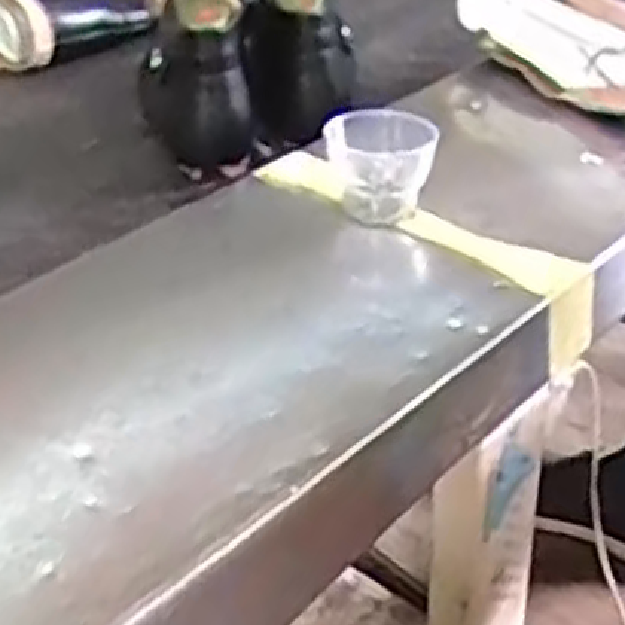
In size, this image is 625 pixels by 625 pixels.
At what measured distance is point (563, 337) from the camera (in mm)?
619

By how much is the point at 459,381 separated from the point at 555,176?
0.949ft

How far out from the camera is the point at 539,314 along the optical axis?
1.895 ft

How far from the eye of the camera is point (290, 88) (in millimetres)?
830

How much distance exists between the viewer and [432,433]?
540mm

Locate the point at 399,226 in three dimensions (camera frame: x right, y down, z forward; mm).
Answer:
(50, -49, 654)

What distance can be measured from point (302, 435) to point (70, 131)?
438 millimetres

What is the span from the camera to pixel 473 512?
944 mm

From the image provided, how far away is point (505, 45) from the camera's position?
831mm

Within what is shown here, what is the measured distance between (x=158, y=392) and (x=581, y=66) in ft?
1.339

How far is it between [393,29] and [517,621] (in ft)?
1.871

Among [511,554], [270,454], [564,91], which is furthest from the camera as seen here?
[511,554]

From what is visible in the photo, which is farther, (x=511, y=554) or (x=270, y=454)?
(x=511, y=554)

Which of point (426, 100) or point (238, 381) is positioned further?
point (426, 100)

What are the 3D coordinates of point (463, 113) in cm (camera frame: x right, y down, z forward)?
(11.3, -14.8, 84.4)

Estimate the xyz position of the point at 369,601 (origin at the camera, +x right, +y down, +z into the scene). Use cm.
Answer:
(5.9, 29.7, 118.6)

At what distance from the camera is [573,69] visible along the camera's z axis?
0.786 meters

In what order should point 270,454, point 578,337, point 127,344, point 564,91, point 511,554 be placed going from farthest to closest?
1. point 511,554
2. point 564,91
3. point 578,337
4. point 127,344
5. point 270,454

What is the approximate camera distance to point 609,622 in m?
1.095

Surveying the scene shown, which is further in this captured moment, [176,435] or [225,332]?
[225,332]

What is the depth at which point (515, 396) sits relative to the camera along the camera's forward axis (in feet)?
1.903

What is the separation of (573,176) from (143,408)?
36.9cm

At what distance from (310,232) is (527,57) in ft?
0.841
